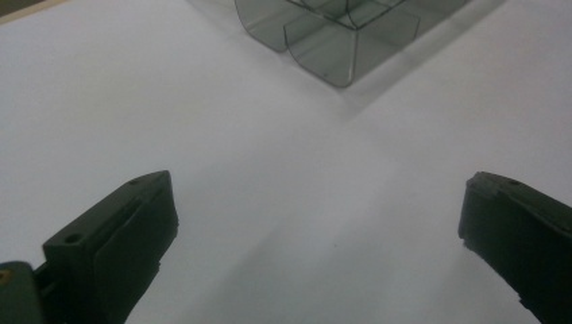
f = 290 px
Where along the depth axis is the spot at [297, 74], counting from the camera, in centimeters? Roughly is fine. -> About 20 centimeters
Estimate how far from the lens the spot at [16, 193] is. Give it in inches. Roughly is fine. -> About 7 inches
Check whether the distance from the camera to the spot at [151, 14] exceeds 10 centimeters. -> Yes
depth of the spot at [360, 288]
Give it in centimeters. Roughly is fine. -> About 12 centimeters
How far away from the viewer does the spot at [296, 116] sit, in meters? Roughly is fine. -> About 0.18 meters
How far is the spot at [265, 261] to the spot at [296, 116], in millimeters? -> About 89 millimeters
